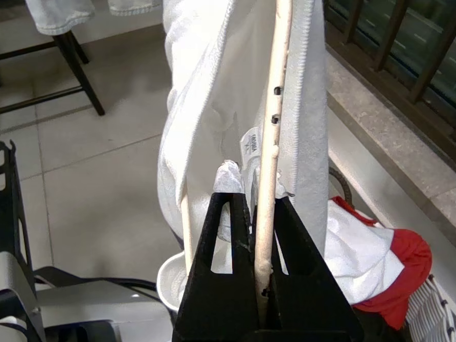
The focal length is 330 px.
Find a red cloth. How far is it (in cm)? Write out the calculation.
Position in the image: (409, 247)
Endpoints: (379, 313), (420, 236)
Apparent size = √((420 − 379)² + (313 − 236)²) = 87 px
Physical size ≈ 13.1 cm
Depth = focal length × physical size ÷ apparent size = 330 × 13.1 ÷ 87 = 49.7 cm
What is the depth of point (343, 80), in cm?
87.1
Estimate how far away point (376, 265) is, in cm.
45.5
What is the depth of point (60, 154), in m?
1.214
